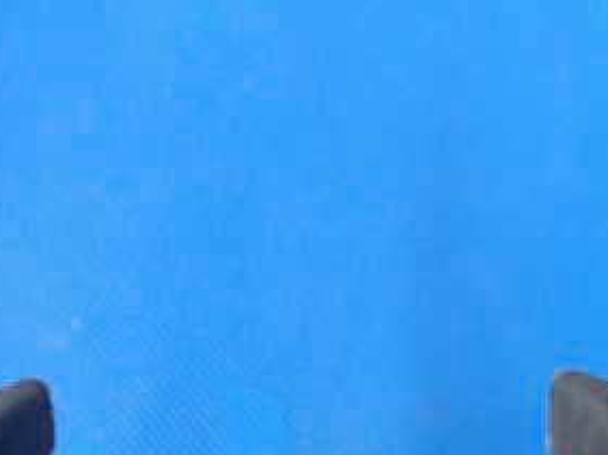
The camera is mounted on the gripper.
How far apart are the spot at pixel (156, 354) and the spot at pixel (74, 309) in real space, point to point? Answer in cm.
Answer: 1.7 cm
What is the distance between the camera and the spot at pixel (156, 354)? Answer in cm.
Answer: 25.2 cm
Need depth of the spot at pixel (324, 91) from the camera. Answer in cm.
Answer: 26.3 cm
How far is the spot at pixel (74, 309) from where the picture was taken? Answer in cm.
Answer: 25.5 cm
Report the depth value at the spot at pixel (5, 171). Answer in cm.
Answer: 26.1 cm
